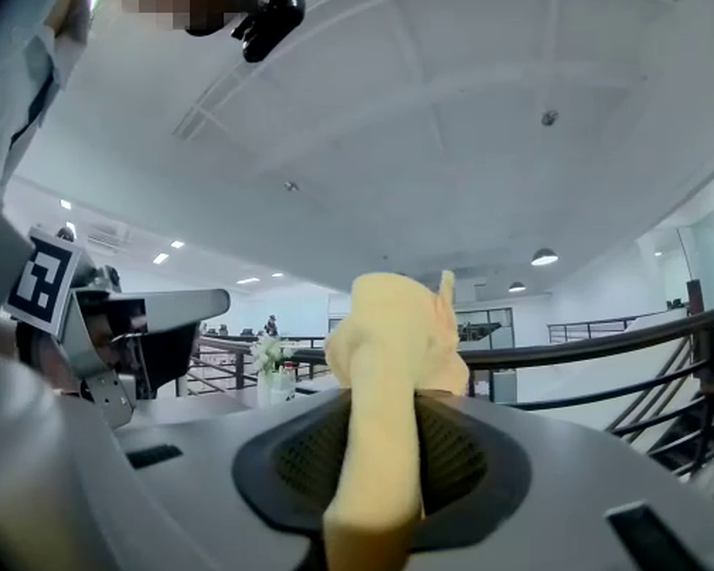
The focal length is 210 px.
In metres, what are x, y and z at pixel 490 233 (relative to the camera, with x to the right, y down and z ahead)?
(3.050, -1.217, 4.256)

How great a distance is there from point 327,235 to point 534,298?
20.619 ft

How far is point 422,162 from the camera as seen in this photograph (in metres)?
2.822

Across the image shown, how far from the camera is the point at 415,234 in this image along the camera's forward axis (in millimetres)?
4693

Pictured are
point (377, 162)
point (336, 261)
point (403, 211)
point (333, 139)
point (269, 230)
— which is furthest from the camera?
point (336, 261)

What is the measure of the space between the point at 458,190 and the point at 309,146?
251.0 centimetres

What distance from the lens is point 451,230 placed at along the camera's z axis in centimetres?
440.7

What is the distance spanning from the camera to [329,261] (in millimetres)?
4649

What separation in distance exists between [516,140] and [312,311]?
634.3 cm

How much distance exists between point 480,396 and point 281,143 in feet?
29.171

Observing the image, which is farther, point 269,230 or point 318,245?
point 318,245

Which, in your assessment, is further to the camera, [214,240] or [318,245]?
[318,245]

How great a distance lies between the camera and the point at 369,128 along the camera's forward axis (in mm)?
2352

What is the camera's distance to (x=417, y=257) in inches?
224.42

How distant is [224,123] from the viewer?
2137mm

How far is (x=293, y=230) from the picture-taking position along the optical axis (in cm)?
382.5

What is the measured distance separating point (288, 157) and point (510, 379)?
29.173ft

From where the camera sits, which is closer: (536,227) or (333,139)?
(333,139)

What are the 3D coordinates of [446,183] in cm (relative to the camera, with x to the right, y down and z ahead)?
(147.1, -172.0, 316.6)

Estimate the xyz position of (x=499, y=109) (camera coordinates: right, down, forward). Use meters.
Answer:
(1.618, -2.108, 1.751)

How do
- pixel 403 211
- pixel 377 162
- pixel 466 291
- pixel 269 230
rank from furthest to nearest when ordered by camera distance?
1. pixel 466 291
2. pixel 403 211
3. pixel 269 230
4. pixel 377 162

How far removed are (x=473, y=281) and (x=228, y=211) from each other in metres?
6.183

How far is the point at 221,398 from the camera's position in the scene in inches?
37.72
